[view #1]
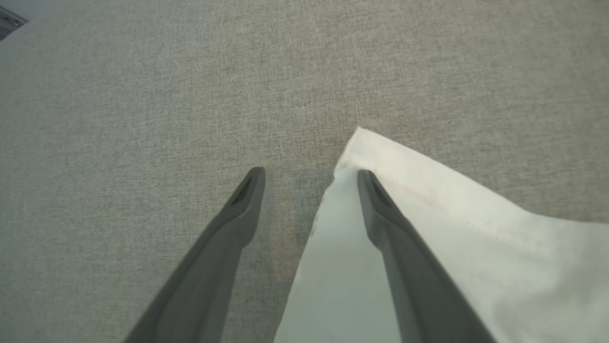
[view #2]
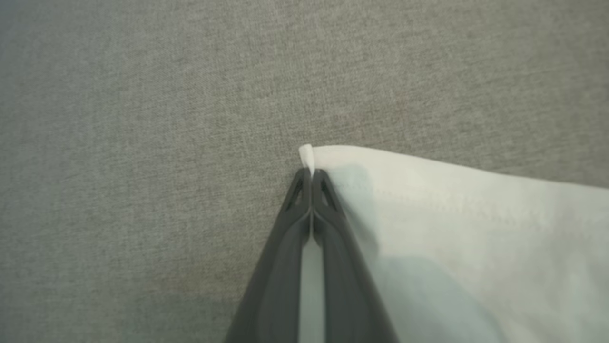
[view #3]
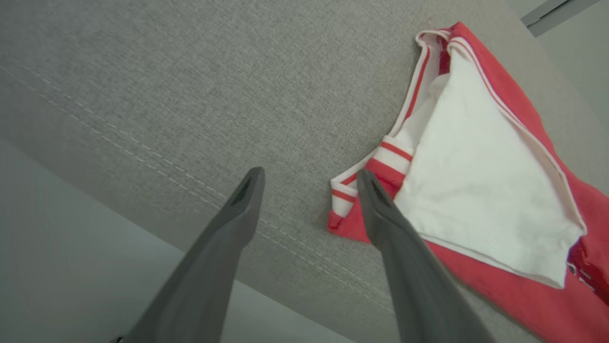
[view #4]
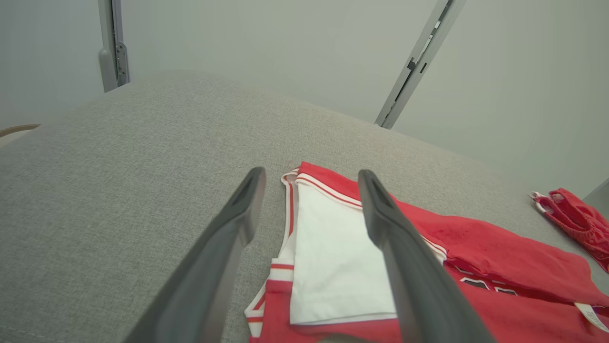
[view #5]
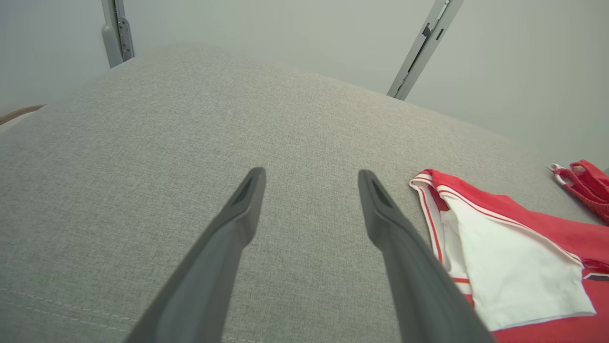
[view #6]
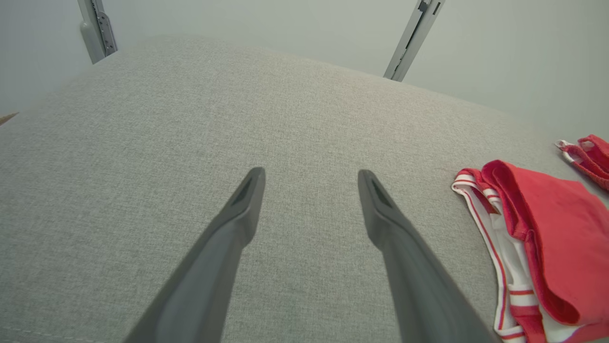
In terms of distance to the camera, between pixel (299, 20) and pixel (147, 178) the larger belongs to pixel (299, 20).
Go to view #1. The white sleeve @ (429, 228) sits 100 mm from the camera.
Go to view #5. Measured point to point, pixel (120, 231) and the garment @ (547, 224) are 452 mm apart.
